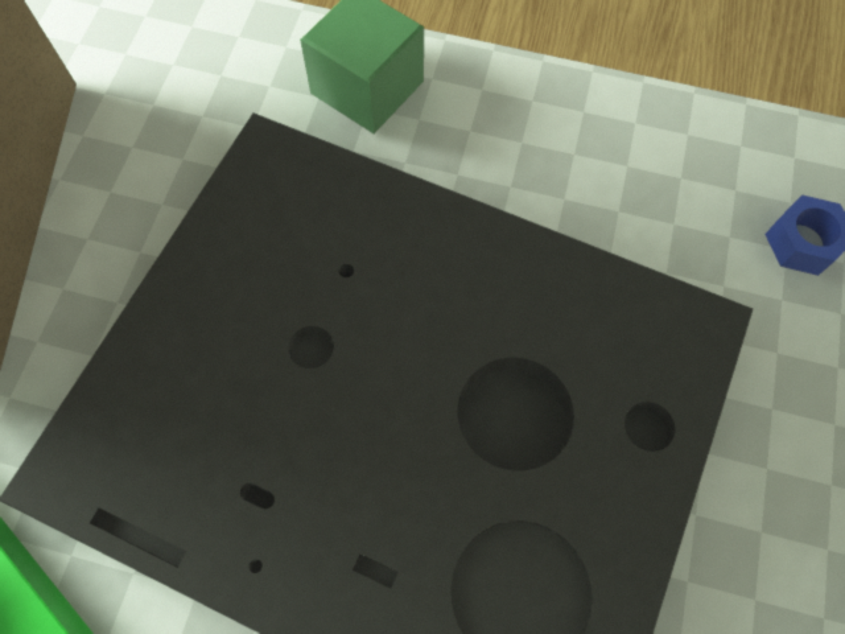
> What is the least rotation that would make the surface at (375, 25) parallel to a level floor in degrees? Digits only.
0
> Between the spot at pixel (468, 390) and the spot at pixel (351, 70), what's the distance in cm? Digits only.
12.9
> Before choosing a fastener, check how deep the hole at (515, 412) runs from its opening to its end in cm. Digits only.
1.3
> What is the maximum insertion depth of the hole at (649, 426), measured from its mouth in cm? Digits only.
0.9
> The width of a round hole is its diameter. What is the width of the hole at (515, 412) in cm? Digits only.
3.9
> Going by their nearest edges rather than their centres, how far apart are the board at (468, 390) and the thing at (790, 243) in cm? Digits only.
3.4
